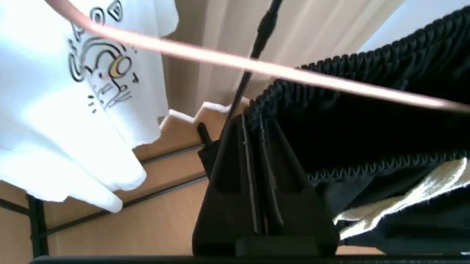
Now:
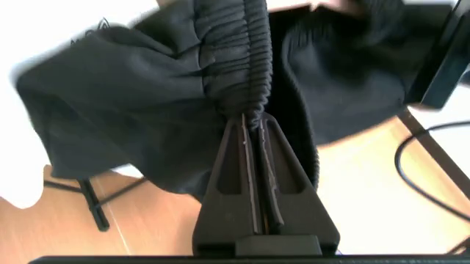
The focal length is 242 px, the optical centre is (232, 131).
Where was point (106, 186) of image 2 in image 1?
[65, 210]
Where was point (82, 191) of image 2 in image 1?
[32, 212]
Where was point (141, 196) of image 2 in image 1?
[104, 230]
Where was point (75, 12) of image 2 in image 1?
out of view
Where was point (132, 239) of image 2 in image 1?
out of view
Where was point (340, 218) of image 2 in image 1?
out of view
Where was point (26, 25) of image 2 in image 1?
out of view
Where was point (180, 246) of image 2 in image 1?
out of view
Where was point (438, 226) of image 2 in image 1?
out of view
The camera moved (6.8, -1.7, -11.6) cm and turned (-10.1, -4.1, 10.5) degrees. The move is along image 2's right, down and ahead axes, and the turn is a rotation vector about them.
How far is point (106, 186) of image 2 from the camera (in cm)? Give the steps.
Same point in image 1: (65, 210)
Lens distortion: small
Corrected for the turn = (65, 210) rotated by (10.1, 4.1, -10.5) degrees = (108, 187)
Parallax in x = 108 − 106 = 2 px, too small to triangulate
Estimated depth ≈ 116.8 cm
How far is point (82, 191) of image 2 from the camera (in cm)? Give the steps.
Same point in image 1: (32, 212)
Lens distortion: small
Corrected for the turn = (32, 212) rotated by (10.1, 4.1, -10.5) degrees = (81, 194)
Parallax in y = 194 − 191 = 3 px, too small to triangulate
Estimated depth ≈ 112.7 cm
